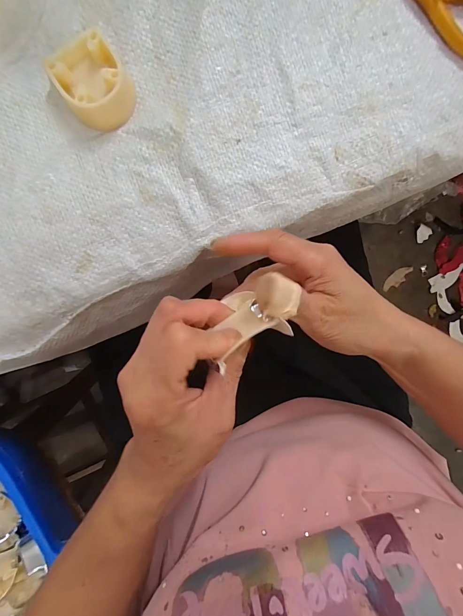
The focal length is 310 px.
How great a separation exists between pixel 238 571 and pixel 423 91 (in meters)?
0.34

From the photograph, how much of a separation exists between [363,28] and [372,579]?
0.35 meters

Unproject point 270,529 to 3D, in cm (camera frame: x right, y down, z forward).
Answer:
(2.6, 14.9, 20.8)

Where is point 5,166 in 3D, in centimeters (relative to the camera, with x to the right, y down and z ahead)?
(-16.2, -10.2, 22.2)

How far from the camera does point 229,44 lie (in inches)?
8.85

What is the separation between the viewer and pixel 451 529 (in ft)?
0.55

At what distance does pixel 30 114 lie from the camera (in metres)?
0.22

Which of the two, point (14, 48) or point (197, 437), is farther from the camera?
point (14, 48)

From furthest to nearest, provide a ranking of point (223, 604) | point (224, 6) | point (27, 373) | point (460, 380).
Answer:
point (27, 373) > point (224, 6) > point (460, 380) > point (223, 604)

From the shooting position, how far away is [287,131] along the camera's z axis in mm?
231

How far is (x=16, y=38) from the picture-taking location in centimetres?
22.1

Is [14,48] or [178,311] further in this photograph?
[14,48]

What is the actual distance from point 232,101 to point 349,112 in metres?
0.09

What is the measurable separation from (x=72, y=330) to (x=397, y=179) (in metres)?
0.29

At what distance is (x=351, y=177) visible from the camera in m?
0.24

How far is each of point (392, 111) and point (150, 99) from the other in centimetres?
18.0

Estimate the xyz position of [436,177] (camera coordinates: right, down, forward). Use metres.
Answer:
(0.168, -0.107, 0.254)

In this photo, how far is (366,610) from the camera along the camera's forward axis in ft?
0.49

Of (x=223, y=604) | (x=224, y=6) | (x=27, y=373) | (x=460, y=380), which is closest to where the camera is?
(x=223, y=604)

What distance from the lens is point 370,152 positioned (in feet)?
0.77

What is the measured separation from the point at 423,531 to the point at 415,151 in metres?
0.25

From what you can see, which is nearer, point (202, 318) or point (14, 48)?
point (202, 318)

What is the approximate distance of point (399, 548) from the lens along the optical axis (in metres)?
0.16
